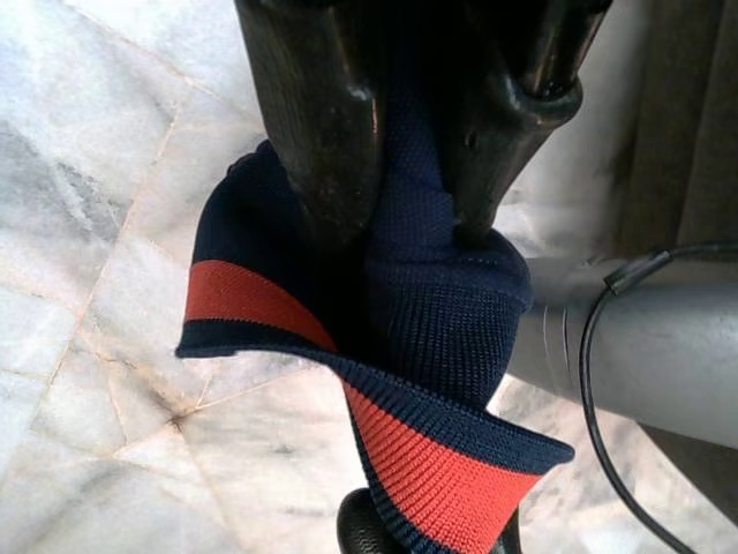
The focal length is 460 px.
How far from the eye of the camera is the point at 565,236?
2.962ft

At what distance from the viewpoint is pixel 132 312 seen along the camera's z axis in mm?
770

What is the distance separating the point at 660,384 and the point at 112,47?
2.523ft

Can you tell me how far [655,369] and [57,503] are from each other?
1.031 meters

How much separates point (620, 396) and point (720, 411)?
0.140 ft

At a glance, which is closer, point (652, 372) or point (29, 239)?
point (652, 372)

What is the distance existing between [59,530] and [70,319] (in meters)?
0.442

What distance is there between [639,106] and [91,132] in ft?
3.111

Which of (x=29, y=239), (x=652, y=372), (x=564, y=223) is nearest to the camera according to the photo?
(x=652, y=372)

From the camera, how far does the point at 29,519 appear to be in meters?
0.854

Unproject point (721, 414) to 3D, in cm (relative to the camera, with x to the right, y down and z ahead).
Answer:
(15.8, 5.8, 20.4)

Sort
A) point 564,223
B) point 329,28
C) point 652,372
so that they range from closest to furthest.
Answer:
point 329,28, point 652,372, point 564,223

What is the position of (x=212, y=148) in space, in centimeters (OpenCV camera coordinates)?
(-24.5, -21.4, 71.7)

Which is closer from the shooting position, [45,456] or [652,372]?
[652,372]

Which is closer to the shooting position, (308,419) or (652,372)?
(652,372)

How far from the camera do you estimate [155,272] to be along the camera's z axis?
75.7 cm

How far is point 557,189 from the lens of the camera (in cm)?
87.2

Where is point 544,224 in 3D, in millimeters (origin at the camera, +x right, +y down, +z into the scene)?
(340, -117, 886)

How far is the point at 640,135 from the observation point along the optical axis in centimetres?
85.8

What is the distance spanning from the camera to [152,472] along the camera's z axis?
87.1 centimetres

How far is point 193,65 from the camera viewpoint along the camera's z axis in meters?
0.677

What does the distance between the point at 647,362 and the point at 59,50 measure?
0.795 m

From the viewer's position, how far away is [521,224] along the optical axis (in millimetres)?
877
